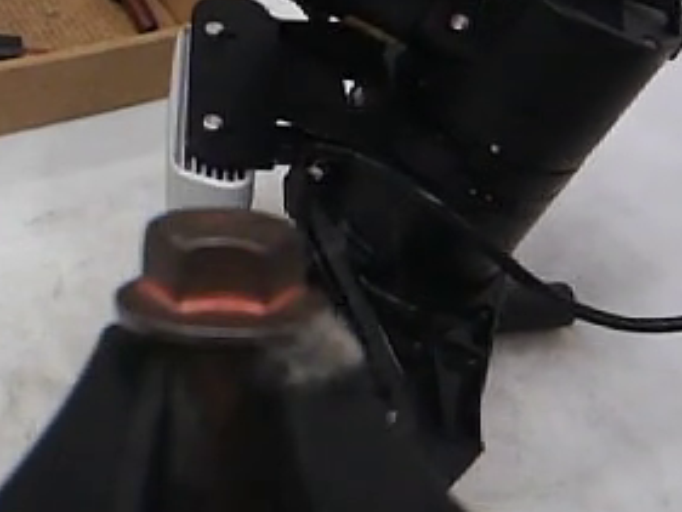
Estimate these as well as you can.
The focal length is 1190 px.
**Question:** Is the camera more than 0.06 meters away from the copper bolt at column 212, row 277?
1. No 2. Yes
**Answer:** 2

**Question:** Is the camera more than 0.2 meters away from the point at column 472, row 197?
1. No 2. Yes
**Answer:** 2

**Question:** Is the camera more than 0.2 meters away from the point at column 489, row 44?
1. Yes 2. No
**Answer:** 1

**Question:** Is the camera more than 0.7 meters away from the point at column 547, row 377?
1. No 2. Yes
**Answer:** 1

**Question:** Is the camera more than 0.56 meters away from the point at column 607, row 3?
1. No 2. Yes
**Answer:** 1

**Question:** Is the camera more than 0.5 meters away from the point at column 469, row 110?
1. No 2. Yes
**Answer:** 1

